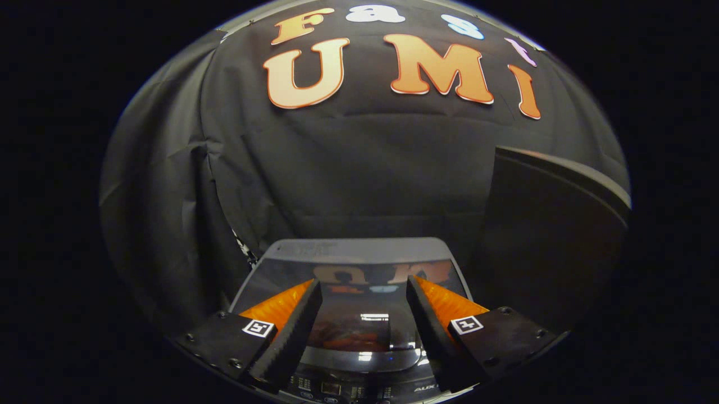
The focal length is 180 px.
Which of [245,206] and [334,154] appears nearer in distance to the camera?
[334,154]

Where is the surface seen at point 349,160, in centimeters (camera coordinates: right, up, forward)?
(-3.5, 11.7, 40.7)

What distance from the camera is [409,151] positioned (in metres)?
0.383

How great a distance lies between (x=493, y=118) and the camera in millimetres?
334

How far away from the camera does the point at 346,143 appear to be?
394 millimetres

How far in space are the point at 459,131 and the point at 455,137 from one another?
2.2 centimetres

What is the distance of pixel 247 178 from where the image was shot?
47.2 cm

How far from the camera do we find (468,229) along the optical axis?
1.534ft

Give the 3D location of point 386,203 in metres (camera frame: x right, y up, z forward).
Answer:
(0.052, 0.004, 0.441)

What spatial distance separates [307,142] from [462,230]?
50.2cm

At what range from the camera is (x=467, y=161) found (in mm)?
386

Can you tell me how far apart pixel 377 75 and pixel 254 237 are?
2.142ft

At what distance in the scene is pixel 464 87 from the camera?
1.002ft

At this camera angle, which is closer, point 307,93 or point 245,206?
point 307,93

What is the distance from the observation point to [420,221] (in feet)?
1.512

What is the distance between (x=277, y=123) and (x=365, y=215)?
373mm

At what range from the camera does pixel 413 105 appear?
0.345m

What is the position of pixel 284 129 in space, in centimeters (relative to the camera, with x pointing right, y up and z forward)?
(-21.0, 22.6, 40.1)

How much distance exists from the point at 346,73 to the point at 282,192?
1.307 ft

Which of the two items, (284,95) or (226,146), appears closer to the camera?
(284,95)

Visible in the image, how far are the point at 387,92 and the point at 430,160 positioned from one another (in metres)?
0.213
